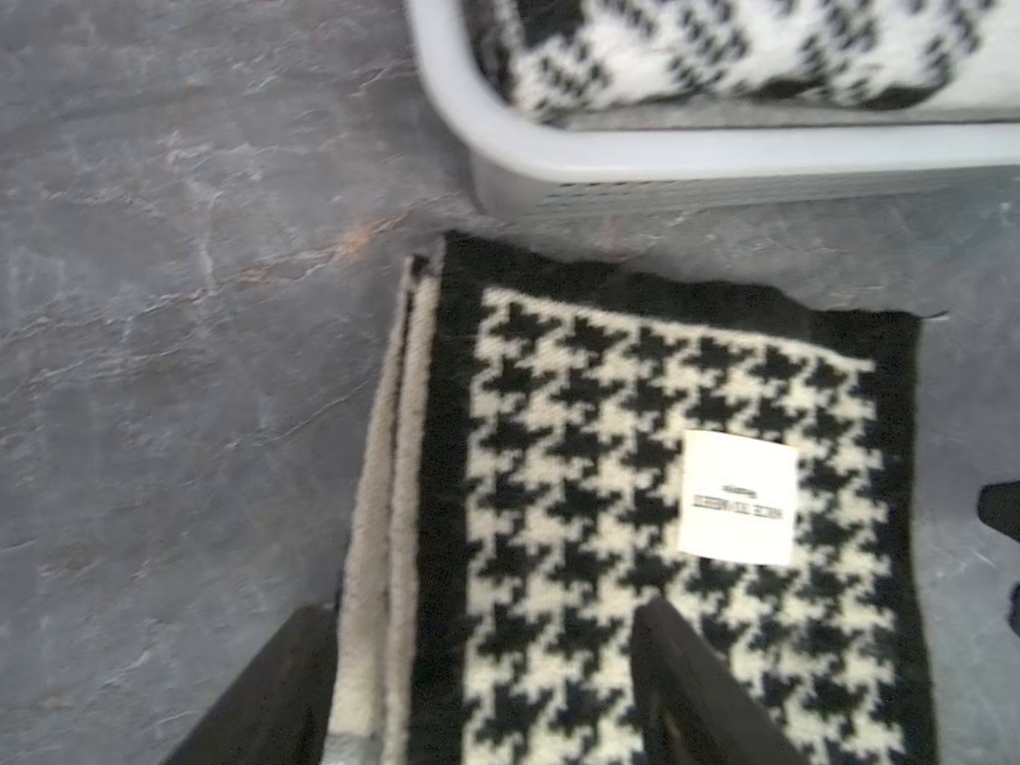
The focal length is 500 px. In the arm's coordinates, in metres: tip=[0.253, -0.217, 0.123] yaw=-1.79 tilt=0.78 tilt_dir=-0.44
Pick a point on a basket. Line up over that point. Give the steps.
Basket: at (542, 170)
Spot straight below the gripper: (429, 578)
Gap right in the image ~ 0.021 m
Gap up in the image ~ 0.101 m
Image right, in the arm's axes = (cos(yaw), sin(yaw)) = (cos(-1.79), sin(-1.79)) = (-0.217, -0.976)
Image up, in the arm's axes = (-sin(yaw), cos(yaw)) = (0.976, -0.217)
Move = gap right * image right + gap up * image up = 0.021 * (-0.217, -0.976) + 0.101 * (0.976, -0.217) = (0.094, -0.042) m
New position = tip + move = (0.253, -0.217) + (0.094, -0.042) = (0.347, -0.259) m
Length of the move = sqrt(0.094**2 + (-0.042)**2) = 0.103 m
Already lined up (within 0.02 m)? 0.103 >= 0.02, so no
